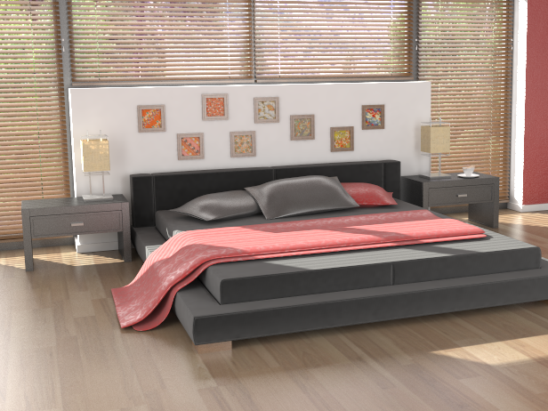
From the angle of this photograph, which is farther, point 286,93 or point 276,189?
point 286,93

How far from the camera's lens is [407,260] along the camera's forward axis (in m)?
4.15

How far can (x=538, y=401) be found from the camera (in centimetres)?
309

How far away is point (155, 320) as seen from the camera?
4.15 m

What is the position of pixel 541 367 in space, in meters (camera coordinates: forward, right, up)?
(3.43, 1.18, -0.71)

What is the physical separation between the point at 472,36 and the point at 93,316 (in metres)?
4.29

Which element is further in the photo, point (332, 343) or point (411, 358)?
point (332, 343)

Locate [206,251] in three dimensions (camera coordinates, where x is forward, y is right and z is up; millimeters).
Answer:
(4271, -359, -246)

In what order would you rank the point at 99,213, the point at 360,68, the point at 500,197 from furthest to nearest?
the point at 500,197 > the point at 360,68 > the point at 99,213

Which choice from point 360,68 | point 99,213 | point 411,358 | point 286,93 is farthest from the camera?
point 360,68

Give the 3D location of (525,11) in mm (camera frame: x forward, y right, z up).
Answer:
(6843, 2223, 1720)

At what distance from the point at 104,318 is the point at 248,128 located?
2.29 meters

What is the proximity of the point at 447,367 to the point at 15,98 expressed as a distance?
3.91 m

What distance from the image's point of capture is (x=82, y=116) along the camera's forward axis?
5775 mm

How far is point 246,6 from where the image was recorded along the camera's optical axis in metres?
6.27

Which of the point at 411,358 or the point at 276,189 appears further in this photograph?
the point at 276,189

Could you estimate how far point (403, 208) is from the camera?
5673mm

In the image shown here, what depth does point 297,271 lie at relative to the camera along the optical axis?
3.97m

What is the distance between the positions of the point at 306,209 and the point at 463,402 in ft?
8.31

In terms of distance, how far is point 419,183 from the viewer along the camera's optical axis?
6231 mm

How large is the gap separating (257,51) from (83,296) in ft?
8.50

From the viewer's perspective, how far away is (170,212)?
5.75m

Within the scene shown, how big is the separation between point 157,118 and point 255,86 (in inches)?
31.3
